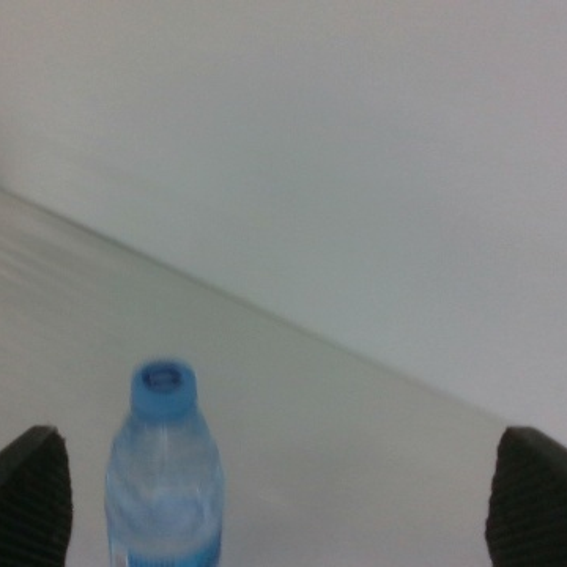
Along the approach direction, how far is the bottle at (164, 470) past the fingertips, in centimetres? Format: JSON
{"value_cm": 20.3}
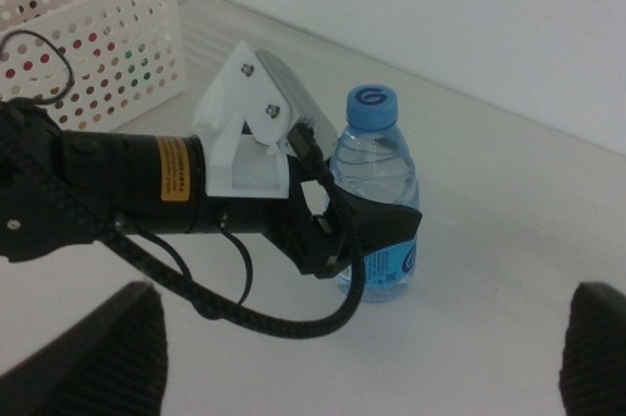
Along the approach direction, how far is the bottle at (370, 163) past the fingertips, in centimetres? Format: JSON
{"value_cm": 29.2}
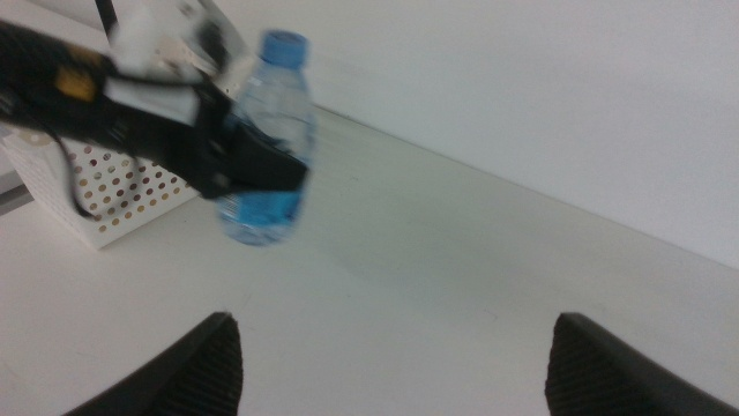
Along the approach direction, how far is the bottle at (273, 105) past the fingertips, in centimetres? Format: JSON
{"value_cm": 23.6}
